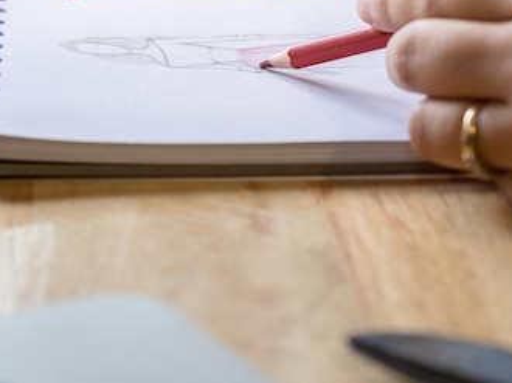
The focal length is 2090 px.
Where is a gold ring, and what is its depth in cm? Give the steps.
Location: (472, 144)
Edge pixels: (467, 107), (478, 177)
Span in pixels = √((478 - 467)² + (177 - 107)²) = 71 px
True span ≈ 2.0 cm
Depth = focal length · true span / span in pixels = 2090 · 2.0 / 71 = 58.9 cm
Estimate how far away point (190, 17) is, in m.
0.68
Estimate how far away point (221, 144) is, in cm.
59.4
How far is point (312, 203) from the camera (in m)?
0.59
